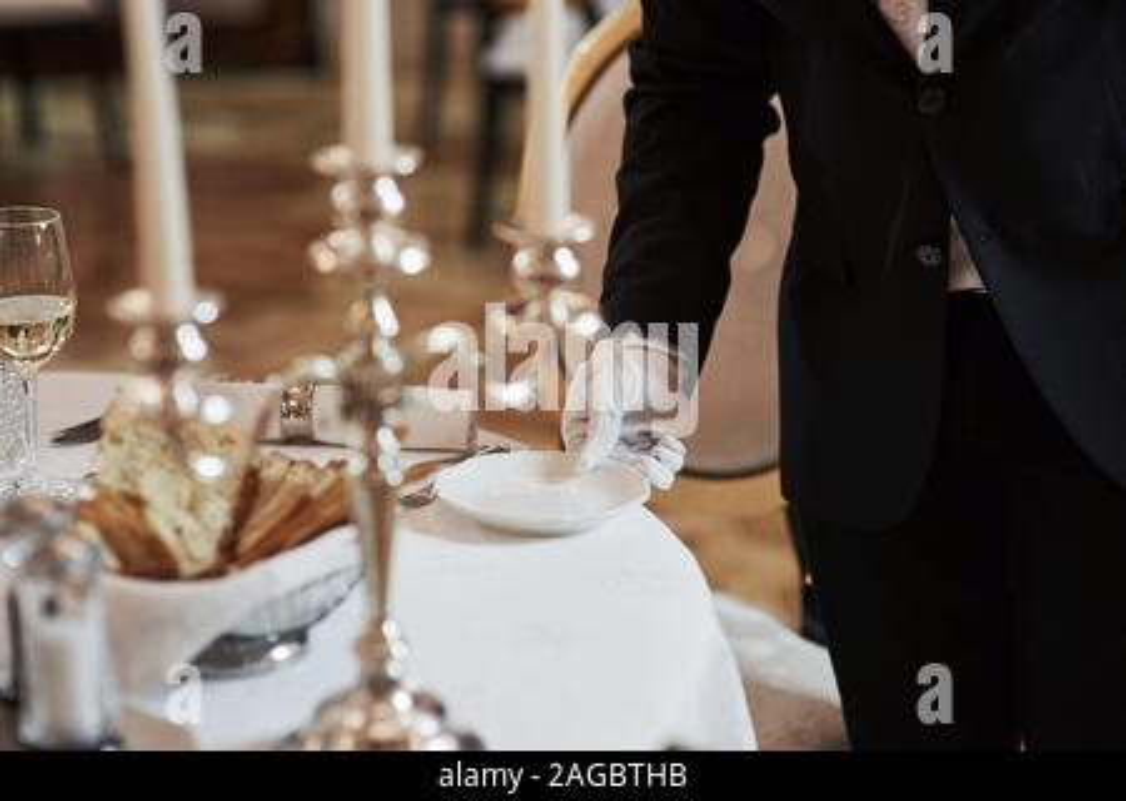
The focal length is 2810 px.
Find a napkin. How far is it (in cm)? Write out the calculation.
Location: (329, 426)
Edges: (201, 394), (474, 424)
Span in pixels = √((474 - 201)² + (424 - 394)²) = 275 px
Physical span ≈ 21.5 cm
Depth = focal length × physical span / span in pixels = 2810 × 21.5 / 275 = 219.7 cm
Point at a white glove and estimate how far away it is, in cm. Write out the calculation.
Location: (621, 411)
Edges: (606, 339), (659, 489)
Span in pixels = √((659 - 606)² + (489 - 339)²) = 159 px
Physical span ≈ 11.7 cm
Depth = focal length × physical span / span in pixels = 2810 × 11.7 / 159 = 206.8 cm
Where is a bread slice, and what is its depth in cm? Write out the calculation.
Location: (171, 489)
Edges: (106, 416), (223, 549)
Span in pixels = √((223 - 106)² + (549 - 416)²) = 177 px
Physical span ≈ 11.6 cm
Depth = focal length × physical span / span in pixels = 2810 × 11.6 / 177 = 184.2 cm
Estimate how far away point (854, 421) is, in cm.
233.1
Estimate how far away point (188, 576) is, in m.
1.785
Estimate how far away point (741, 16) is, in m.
2.352
